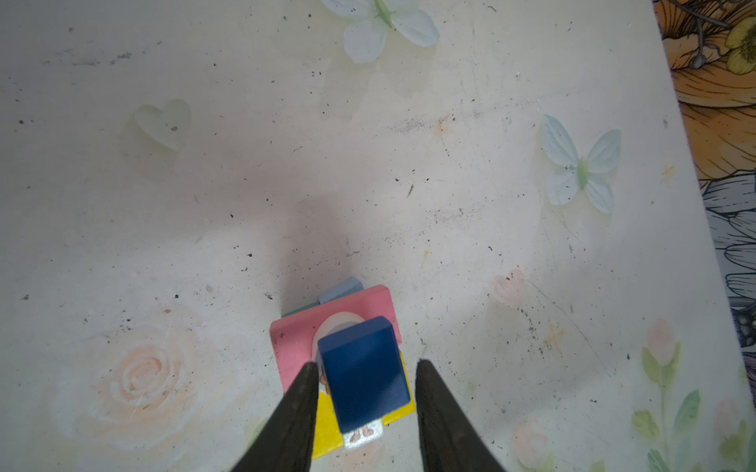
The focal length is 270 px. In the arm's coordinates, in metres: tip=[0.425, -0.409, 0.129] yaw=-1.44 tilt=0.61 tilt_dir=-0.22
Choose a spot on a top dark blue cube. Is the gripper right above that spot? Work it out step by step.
Top dark blue cube: pixel (363, 367)
Going straight down, the gripper lands at: (363, 373)
Offset right in the image: about -0.001 m
Offset up in the image: about 0.002 m
Image right, in the arm's axes = (cos(yaw), sin(yaw)) = (cos(-1.44), sin(-1.44)) = (0.130, -0.991)
Image up, in the arm's axes = (-sin(yaw), cos(yaw)) = (0.991, 0.130)
Move = offset right * image right + offset up * image up = -0.001 * (0.130, -0.991) + 0.002 * (0.991, 0.130) = (0.002, 0.001) m
New position = tip + move = (0.425, -0.409) + (0.002, 0.001) = (0.427, -0.408) m
Distance to move = sqrt(0.002^2 + 0.001^2) = 0.002 m
Lined up (within 0.02 m)? 0.002 < 0.02, so yes
